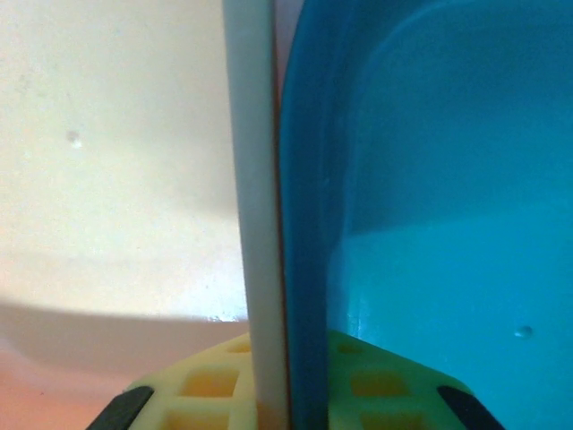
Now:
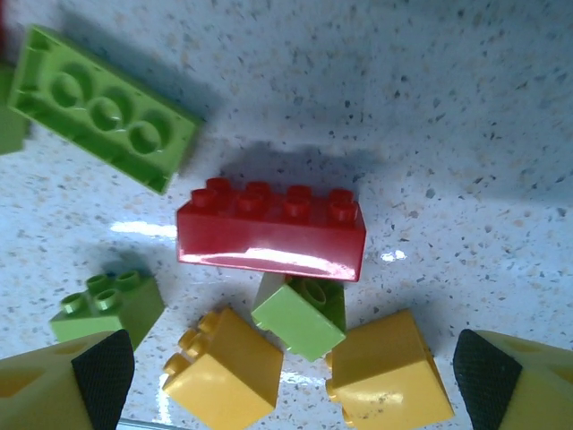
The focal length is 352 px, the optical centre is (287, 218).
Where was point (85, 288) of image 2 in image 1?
out of view
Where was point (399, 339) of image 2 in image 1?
out of view
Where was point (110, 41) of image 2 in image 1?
out of view
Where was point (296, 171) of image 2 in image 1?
out of view
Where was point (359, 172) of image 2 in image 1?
out of view
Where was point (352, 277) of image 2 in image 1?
out of view
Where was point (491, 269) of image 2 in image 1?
out of view
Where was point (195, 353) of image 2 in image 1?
out of view
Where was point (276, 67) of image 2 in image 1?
out of view
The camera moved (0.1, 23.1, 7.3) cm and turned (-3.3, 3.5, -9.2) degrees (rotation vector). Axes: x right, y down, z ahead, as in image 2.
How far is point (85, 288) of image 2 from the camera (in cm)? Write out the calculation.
Match in image 1: out of view, so can't triangulate
Depth by eye ≈ 17.1 cm
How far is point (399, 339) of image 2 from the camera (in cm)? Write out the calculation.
Match in image 1: out of view, so can't triangulate
Depth by eye ≈ 14.1 cm
